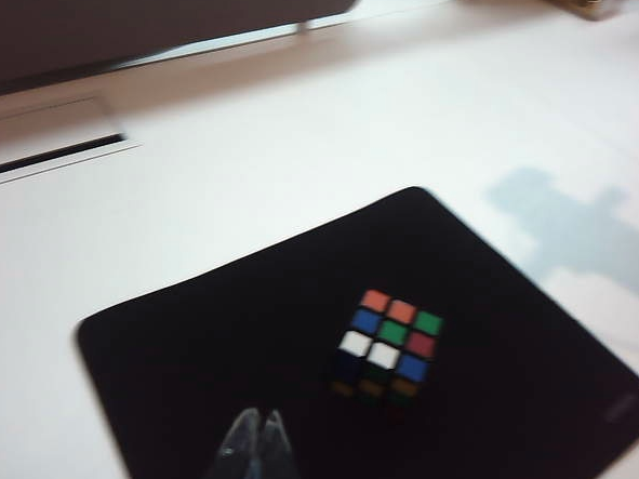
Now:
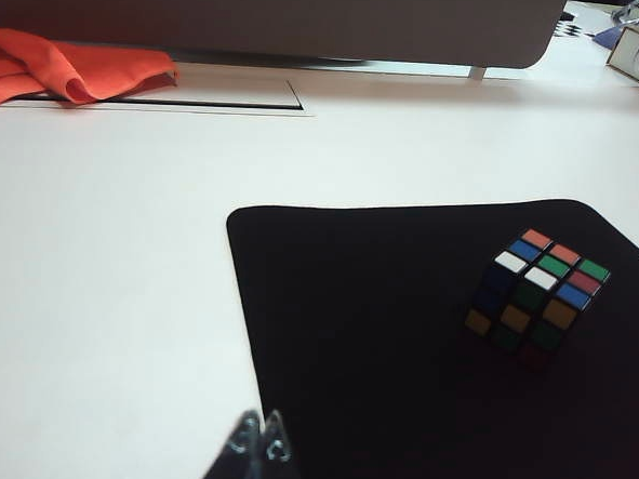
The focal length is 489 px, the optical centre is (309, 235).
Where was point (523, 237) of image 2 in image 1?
[364, 303]
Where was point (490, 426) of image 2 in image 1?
out of view
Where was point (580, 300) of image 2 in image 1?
[419, 369]
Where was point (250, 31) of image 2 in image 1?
[32, 52]
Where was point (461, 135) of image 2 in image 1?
[298, 126]
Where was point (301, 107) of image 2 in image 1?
[120, 136]
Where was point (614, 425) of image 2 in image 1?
[466, 455]
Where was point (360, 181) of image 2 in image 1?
[205, 229]
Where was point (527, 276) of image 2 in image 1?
[370, 357]
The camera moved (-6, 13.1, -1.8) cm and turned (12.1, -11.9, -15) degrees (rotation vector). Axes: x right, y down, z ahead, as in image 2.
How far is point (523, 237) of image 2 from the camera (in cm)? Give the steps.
Match in image 1: (364, 303)
Lens distortion: small
Corrected for the turn = (364, 303) rotated by (-12.1, 11.9, 15) degrees = (440, 446)
Parallax in y = 446 - 237 = 209 px
Pixels from centre = 446 - 235 = 211 px
Depth = (focal length × move down - pixels from centre × move ahead) / parallax = (489 × 13.1 - 211 × (-1.8)) / 209 = (6405.9 - (-379.8)) / 209 = 6785.7 / 209 = 32.5 cm
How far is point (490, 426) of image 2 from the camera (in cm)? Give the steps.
Match in image 1: out of view, so can't triangulate
Depth ≈ 27.4 cm
